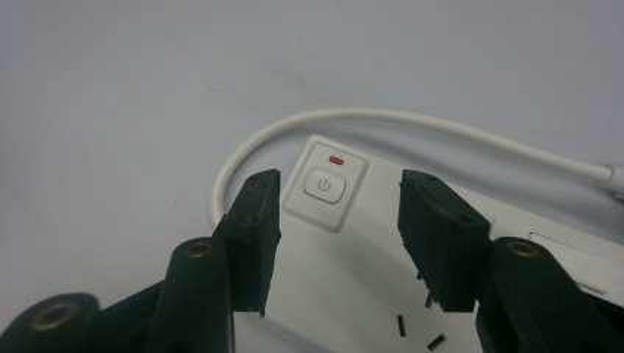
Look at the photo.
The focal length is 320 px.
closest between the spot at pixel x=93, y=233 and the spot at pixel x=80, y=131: the spot at pixel x=93, y=233
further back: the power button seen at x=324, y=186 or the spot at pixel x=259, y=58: the spot at pixel x=259, y=58
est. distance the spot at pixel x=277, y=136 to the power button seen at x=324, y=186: 58 mm
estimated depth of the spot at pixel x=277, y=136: 189 mm
